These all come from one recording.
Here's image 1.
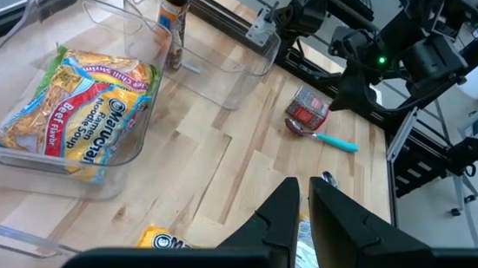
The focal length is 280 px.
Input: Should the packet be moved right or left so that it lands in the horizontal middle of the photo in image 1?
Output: Right
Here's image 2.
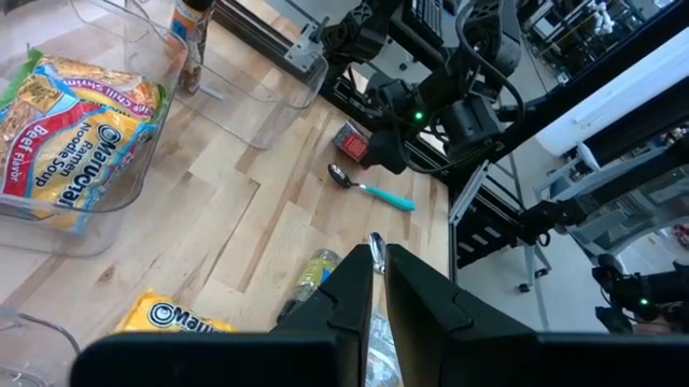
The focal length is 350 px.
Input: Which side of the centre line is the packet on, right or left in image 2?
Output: Left
